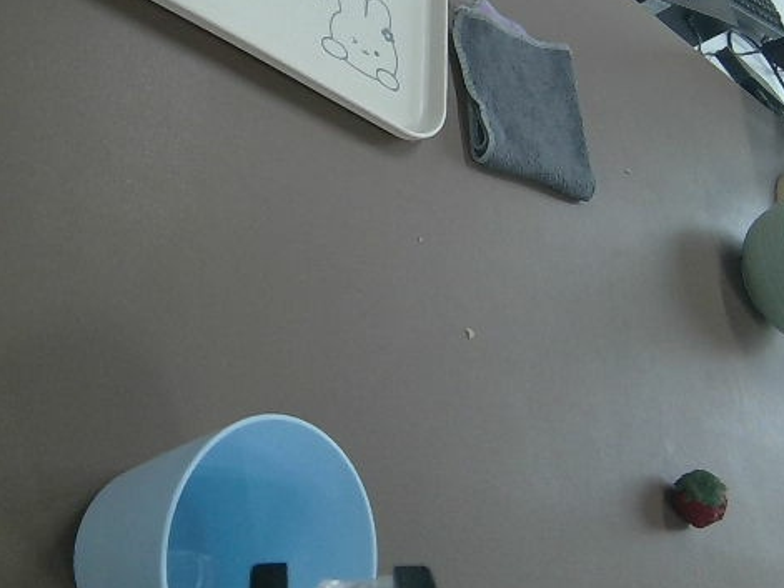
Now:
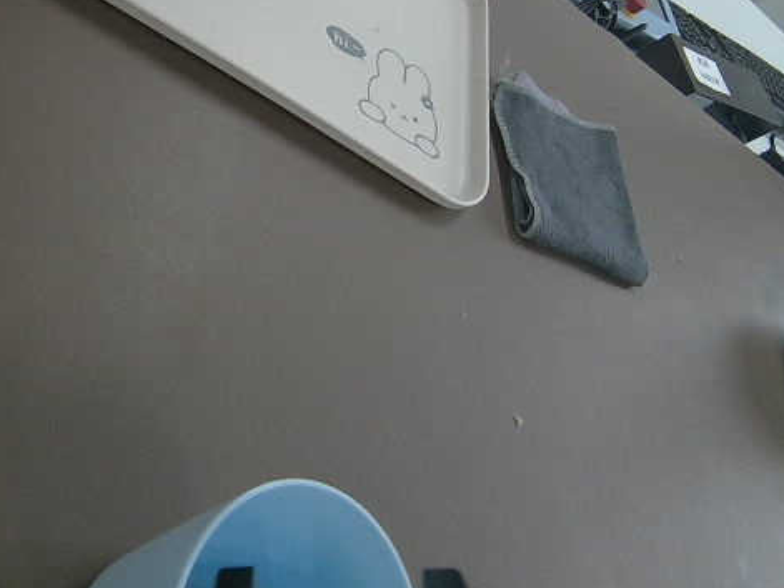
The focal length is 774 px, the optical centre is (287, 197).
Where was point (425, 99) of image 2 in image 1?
[386, 31]
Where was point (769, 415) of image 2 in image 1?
[703, 311]
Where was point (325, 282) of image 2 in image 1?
[291, 219]
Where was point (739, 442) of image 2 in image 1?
[673, 337]
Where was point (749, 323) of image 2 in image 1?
[690, 227]
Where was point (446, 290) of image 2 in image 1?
[405, 218]
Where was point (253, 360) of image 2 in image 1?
[227, 297]
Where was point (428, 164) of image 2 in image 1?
[388, 97]
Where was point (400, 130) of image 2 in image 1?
[361, 65]
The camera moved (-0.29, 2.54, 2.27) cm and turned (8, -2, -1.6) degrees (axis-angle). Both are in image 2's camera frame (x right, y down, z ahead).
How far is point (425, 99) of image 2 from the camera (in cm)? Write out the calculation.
Match in image 1: (386, 31)
Lens distortion: small
With the camera's turn undone = (386, 31) rotated by (-8, 2, 1.6) degrees = (414, 144)
Shift in y = 144 - 99 = 45 px
Pixels from centre = 144 - 197 = -53 px
Depth = (focal length * move down - pixels from centre * move ahead) / shift = (774 * 2.54 - (-53) * 2.27) / 45 = (1965.96 - (-120.31)) / 45 = 2086.27 / 45 = 46.4 cm
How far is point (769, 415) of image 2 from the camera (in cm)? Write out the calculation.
Match in image 1: (703, 311)
Lens distortion: small
With the camera's turn undone = (703, 311) rotated by (-8, 2, 1.6) degrees = (748, 441)
Shift in y = 441 - 415 = 26 px
Pixels from centre = 441 - 197 = 244 px
Depth = (focal length * move down - pixels from centre * move ahead) / shift = (774 * 2.54 - 244 * 2.27) / 26 = (1965.96 - 553.88) / 26 = 1412.08 / 26 = 54.3 cm
